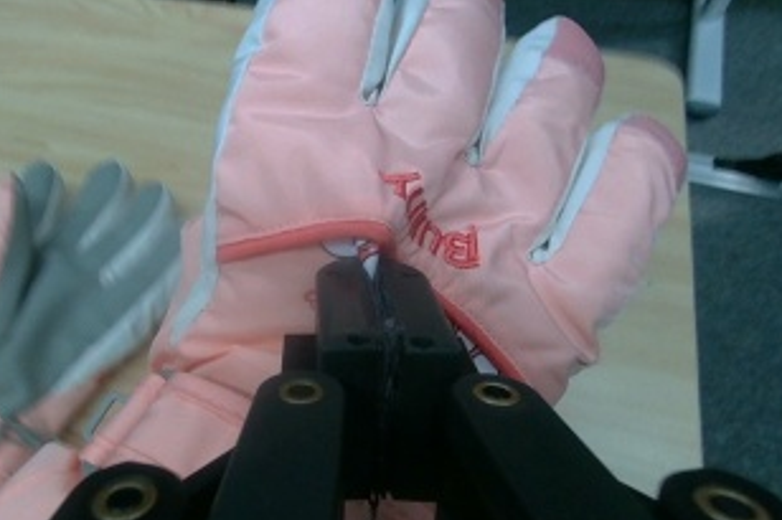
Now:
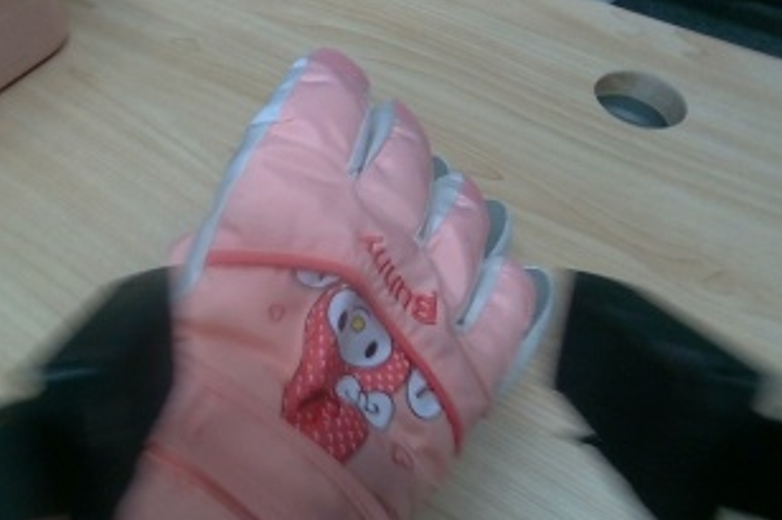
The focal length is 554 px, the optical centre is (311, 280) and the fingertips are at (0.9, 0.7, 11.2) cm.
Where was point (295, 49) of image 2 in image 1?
[21, 108]
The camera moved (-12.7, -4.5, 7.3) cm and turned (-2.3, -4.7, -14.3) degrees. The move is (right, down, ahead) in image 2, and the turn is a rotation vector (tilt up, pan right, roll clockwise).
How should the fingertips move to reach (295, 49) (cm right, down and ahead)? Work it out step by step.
Match in image 1: (21, 108)
Lens distortion: small
Without the rotation = (21, 108) rotated by (2.3, 4.7, 14.3) degrees = (125, 30)
Disparity in x = 125 - 295 = -170 px
Pixels from centre = 125 - 311 = -186 px
Depth = (focal length · move right - pixels from centre · move ahead) / disparity = (554 · (-12.7) - (-186) · 7.3) / (-170) = (-7035.8 - (-1357.8)) / (-170) = -5678 / (-170) = 33.4 cm
Right of the camera = (x - centre x) · depth / focal length = (295 - 311) · 33.4 / 554 = -1.0 cm
Down from the camera = (y - centre y) · depth / focal length = (49 - 280) · 33.4 / 554 = -13.9 cm
Offset = (right, down, depth) - fingertips = (-1.0, -13.9, 33.4) - (0.9, 0.7, 11.2) = (-1.9, -14.6, 22.2) cm
Between the fingers? no
